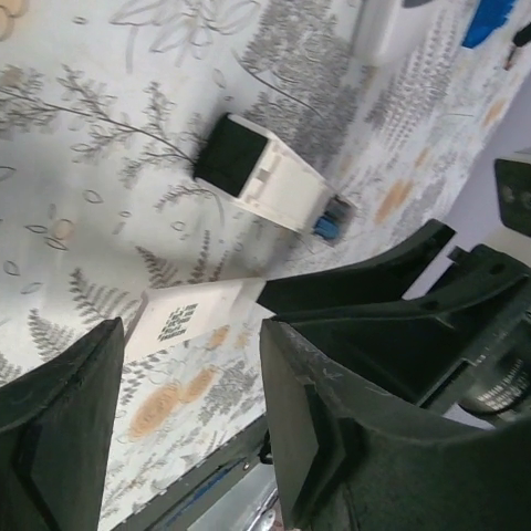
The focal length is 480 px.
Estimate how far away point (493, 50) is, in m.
0.443
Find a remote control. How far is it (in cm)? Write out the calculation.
Location: (270, 177)
Opposite edges: (260, 216), (292, 152)
Span in pixels = √((292 - 260)² + (216 - 152)²) = 72 px
Actual span ≈ 2.8 cm
Distance = focal length · actual span / span in pixels = 480 · 2.8 / 72 = 18.7 cm
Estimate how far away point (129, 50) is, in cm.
13.3
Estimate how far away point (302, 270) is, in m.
0.347
